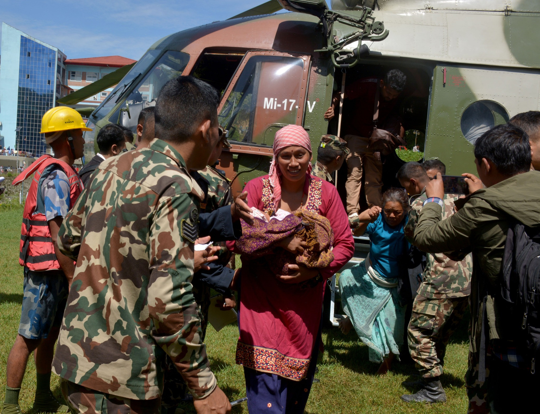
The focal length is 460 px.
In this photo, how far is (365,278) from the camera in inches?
185

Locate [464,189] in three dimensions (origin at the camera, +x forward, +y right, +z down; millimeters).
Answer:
(2887, 1224, -107)

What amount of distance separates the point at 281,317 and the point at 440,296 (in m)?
1.88

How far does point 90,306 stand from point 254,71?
4253 millimetres

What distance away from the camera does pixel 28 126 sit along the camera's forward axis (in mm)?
58750

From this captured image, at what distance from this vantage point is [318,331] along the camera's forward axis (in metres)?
3.02

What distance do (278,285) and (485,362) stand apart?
1187 millimetres

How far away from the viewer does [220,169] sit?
5418 millimetres

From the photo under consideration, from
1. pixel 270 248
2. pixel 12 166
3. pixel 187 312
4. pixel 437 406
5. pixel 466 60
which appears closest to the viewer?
pixel 187 312

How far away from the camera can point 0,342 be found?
4812mm

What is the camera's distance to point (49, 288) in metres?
3.26

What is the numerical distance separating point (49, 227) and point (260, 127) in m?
2.89

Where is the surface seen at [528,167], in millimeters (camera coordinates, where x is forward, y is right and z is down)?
(2352, 1323, -204)

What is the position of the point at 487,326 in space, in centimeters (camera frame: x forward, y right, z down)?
(232, 110, 60)

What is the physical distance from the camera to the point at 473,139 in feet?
17.7

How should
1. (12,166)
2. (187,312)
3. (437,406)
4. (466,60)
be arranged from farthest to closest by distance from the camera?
(12,166) > (466,60) > (437,406) > (187,312)

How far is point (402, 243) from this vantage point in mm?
4500

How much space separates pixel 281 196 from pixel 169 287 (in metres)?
1.54

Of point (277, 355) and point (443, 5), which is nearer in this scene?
point (277, 355)

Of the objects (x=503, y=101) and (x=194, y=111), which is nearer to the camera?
(x=194, y=111)

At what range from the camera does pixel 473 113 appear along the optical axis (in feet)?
17.7

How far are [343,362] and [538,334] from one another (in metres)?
3.05

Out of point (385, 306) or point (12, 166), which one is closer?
point (385, 306)
